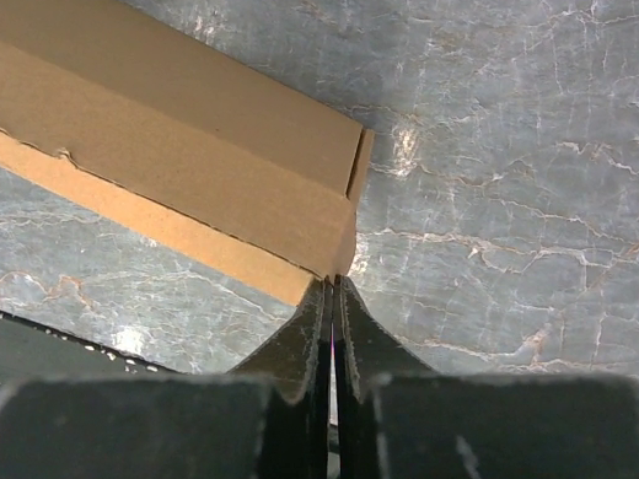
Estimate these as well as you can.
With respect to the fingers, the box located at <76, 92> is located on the left.
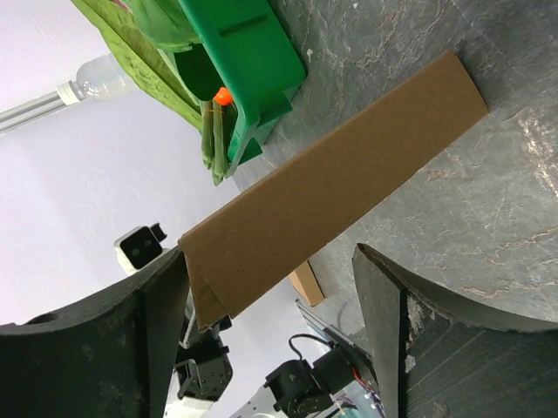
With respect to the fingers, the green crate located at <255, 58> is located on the left.
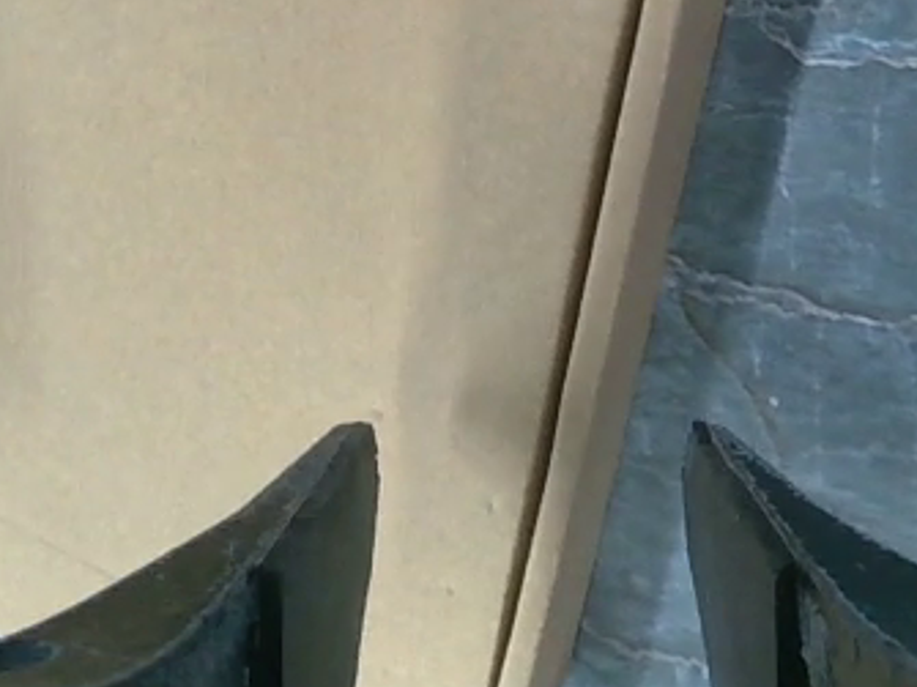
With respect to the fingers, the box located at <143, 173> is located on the left.
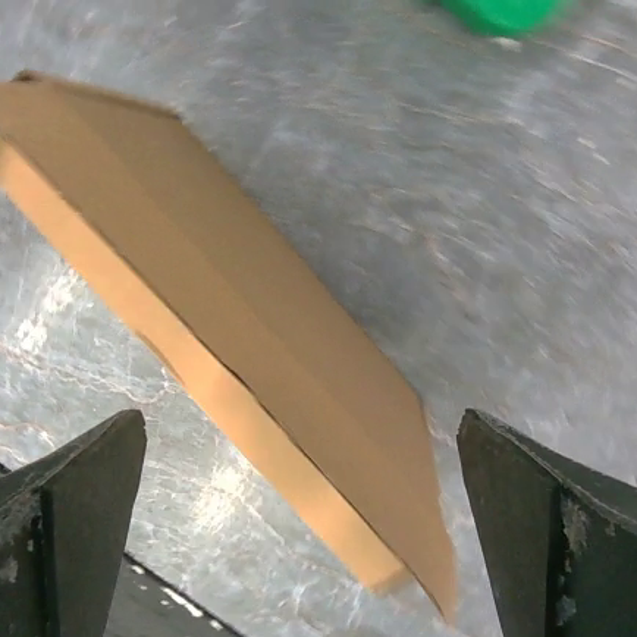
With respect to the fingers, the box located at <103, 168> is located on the left.
